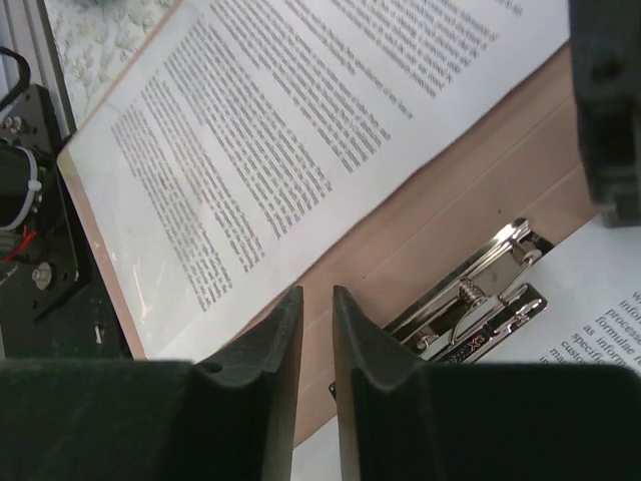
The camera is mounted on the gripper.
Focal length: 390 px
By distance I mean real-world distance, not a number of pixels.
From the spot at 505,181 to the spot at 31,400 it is 0.156 metres.
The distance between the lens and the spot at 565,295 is 0.135 metres.
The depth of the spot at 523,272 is 0.142 metres.
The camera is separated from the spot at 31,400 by 0.032 metres.
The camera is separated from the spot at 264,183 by 0.206 metres.
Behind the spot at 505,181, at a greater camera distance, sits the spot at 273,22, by 0.069 metres.
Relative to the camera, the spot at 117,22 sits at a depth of 0.296 metres.
